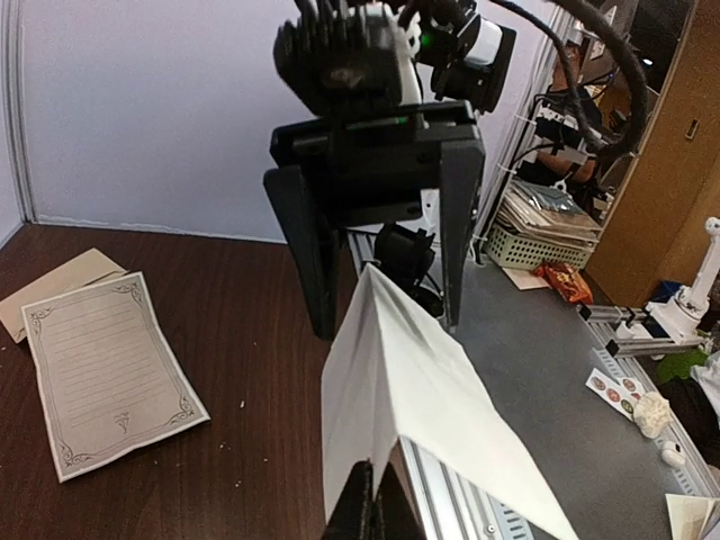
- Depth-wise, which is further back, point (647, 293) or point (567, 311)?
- point (647, 293)
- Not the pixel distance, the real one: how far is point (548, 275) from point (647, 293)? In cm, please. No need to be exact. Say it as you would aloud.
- two hundred four centimetres
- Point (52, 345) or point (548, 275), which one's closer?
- point (52, 345)
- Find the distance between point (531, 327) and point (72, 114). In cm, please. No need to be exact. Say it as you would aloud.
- ninety-seven centimetres
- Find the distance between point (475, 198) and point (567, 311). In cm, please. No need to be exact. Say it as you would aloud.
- seventy-two centimetres
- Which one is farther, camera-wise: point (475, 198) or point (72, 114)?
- point (72, 114)
